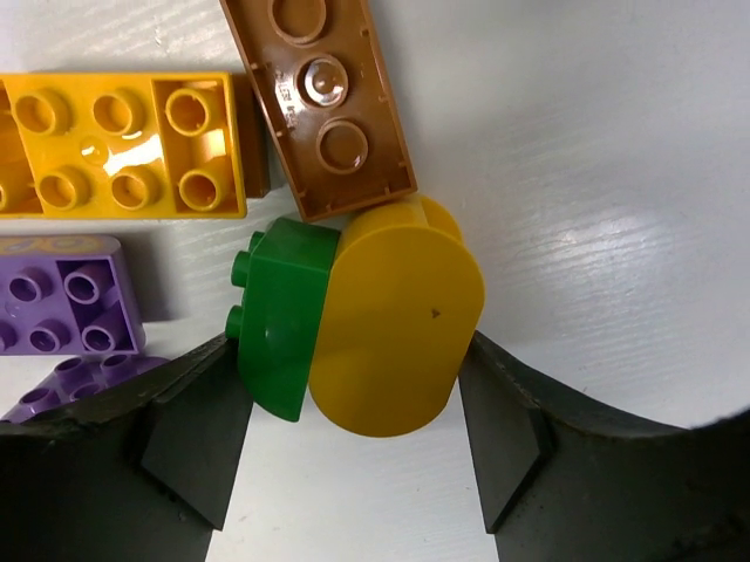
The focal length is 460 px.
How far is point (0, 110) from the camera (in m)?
0.10
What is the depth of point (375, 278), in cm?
10.8
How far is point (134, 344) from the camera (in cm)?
13.2
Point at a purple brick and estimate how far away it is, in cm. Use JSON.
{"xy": [66, 292], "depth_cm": 12.5}
